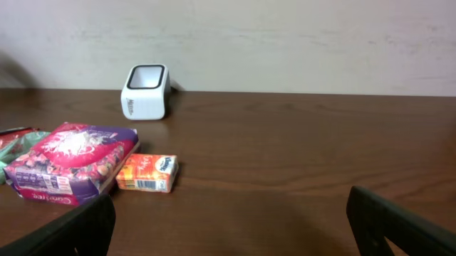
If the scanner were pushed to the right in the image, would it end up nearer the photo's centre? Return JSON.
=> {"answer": "yes"}
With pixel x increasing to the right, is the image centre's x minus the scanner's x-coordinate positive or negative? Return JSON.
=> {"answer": "positive"}
